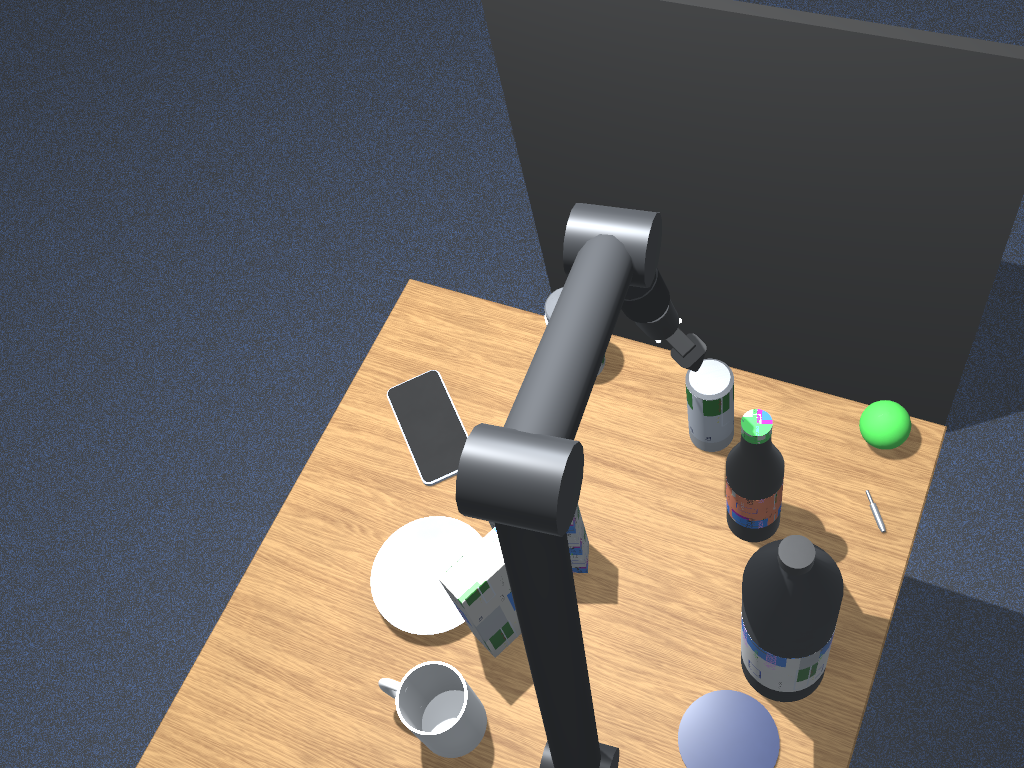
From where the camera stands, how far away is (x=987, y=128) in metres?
1.353

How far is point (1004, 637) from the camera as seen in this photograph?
1784 millimetres

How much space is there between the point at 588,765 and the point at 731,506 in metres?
0.373

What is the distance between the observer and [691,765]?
3.768 ft

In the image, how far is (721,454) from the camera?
1324 millimetres

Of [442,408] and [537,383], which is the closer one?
[537,383]

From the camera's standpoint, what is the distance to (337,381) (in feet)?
7.402

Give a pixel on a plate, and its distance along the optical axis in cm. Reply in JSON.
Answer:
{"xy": [417, 574], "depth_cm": 130.8}

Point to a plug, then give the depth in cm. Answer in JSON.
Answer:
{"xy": [876, 513], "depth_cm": 124.8}

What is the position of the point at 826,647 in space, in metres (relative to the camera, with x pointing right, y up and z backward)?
(0.297, -0.248, -1.050)

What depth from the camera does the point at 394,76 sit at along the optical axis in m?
2.679

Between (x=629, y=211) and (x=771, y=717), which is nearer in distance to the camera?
(x=629, y=211)

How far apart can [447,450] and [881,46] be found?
0.709m

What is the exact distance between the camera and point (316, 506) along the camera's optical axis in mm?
1382

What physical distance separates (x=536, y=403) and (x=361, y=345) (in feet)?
5.439

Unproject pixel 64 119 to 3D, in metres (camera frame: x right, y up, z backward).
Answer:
(-1.126, 0.666, -2.803)

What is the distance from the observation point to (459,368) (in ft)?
4.756

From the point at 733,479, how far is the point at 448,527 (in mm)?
353

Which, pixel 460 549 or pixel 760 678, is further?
pixel 460 549
